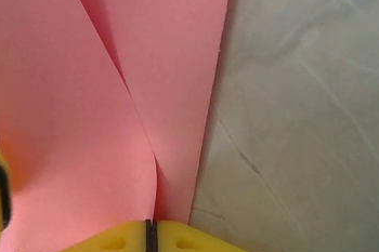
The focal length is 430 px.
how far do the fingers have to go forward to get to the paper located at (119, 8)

Looks like 1.7 cm.

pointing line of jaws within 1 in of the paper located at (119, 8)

no

